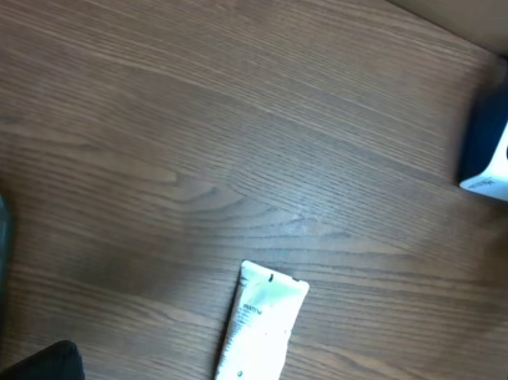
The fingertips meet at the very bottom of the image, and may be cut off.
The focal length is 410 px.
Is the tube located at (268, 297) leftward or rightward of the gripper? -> left
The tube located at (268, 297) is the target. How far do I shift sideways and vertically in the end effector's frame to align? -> left 2.0 centimetres, then down 16.5 centimetres
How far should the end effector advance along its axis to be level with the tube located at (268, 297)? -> about 24.9 centimetres
